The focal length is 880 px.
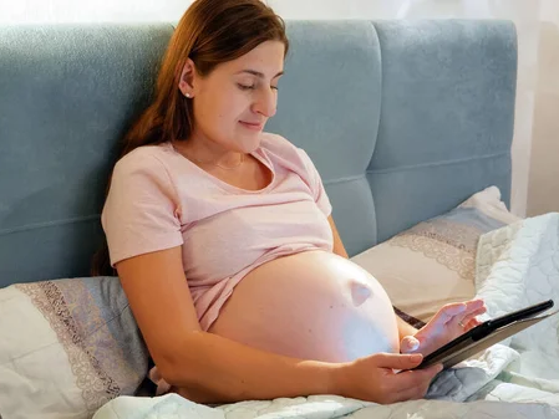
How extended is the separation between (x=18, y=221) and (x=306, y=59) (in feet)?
2.14

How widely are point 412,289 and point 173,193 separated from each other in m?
0.60

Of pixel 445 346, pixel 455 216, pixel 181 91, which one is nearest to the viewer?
pixel 445 346

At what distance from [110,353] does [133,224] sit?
20cm

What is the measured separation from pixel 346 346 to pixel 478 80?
39.2 inches

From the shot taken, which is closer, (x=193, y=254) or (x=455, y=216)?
(x=193, y=254)

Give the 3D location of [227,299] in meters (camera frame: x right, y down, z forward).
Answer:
(-0.08, 0.14, 1.36)

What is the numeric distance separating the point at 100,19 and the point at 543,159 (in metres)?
1.67

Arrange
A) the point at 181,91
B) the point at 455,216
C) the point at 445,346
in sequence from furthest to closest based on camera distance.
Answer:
the point at 455,216, the point at 181,91, the point at 445,346

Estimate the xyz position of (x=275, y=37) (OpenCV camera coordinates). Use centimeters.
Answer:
(-1, -28, 142)

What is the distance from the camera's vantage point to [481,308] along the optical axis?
1.32 meters

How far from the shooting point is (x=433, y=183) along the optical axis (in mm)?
2038

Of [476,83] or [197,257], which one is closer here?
[197,257]

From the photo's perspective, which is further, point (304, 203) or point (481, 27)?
point (481, 27)

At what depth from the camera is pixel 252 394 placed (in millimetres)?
1266

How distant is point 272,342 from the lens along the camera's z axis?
1322mm

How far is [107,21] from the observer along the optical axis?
1.54 meters

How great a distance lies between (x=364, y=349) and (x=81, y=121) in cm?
57

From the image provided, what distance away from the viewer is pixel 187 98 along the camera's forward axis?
1.43 metres

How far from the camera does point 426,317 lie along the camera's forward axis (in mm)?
1663

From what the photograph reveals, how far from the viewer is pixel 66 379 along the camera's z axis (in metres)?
1.22

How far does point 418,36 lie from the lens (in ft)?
6.42

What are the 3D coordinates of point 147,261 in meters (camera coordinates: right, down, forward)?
(-0.19, 0.08, 1.28)
